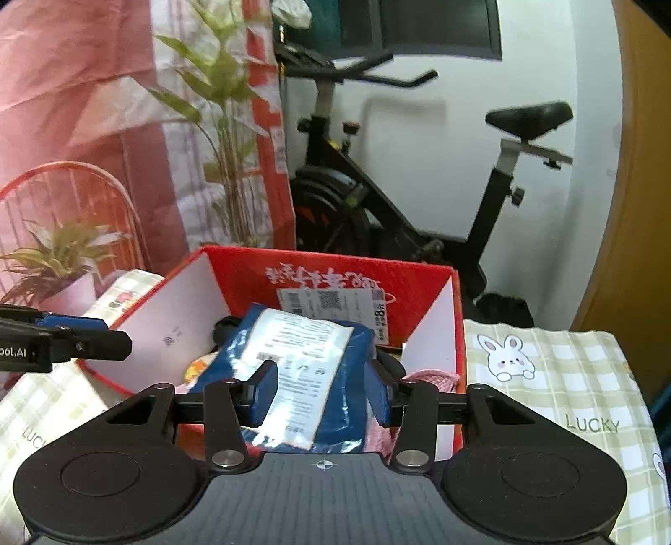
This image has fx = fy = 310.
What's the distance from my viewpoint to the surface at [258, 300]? 396 millimeters
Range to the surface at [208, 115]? 651 millimeters
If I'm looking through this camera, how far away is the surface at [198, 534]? 35 millimeters
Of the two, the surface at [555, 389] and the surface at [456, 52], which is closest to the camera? the surface at [555, 389]
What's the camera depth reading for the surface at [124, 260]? 603 millimeters
